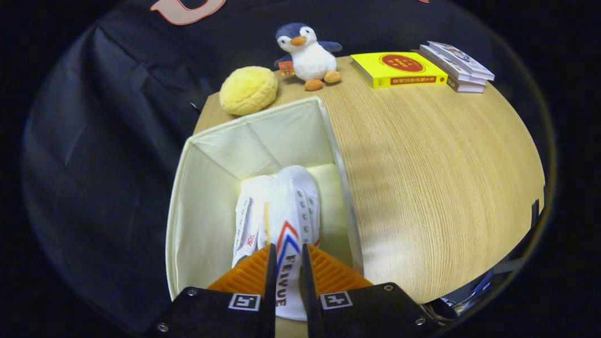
- camera distance the penguin plush at (x=308, y=56) minus the bare tabletop at (x=442, y=188): 126 mm.
- the yellow plush ball at (x=248, y=90) camera distance: 387 mm.
- farthest of the cream fabric storage box at (x=212, y=149) and the yellow book at (x=398, y=68): The yellow book.
- the spot at (x=208, y=159) range from camera: 262 mm.
- the spot at (x=289, y=97) farther than the spot at (x=374, y=171) by: 157 mm.
